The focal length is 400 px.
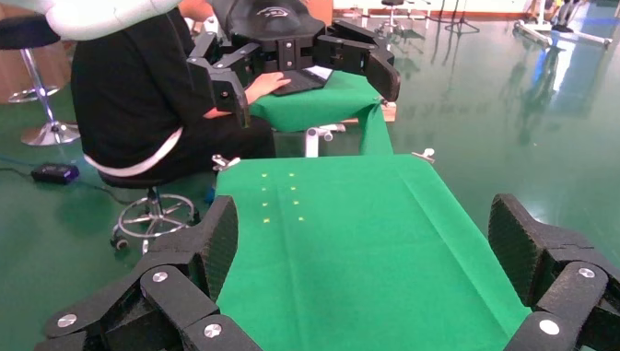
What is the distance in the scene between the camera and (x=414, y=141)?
2.317 metres

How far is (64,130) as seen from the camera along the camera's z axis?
7.291 feet

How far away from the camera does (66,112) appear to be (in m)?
2.495

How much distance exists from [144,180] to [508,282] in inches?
42.31

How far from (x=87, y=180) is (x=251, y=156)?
93.7cm

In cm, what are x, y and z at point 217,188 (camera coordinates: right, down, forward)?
(-21.3, 3.1, 95.9)

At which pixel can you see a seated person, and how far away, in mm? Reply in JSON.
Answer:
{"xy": [139, 96], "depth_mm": 1157}

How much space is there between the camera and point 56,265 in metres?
1.447

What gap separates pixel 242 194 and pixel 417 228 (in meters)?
0.398

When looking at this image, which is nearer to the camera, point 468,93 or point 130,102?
point 130,102

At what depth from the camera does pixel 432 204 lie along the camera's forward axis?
2.907 ft

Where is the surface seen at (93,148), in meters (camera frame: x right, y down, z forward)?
(-0.646, -0.080, 1.250)

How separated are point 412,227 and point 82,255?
1229 millimetres

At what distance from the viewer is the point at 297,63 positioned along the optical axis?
0.312m

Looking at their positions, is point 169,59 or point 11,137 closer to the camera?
point 169,59

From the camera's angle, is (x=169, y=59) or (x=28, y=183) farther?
(x=28, y=183)

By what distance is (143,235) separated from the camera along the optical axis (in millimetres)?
1462

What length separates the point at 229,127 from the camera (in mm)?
1325
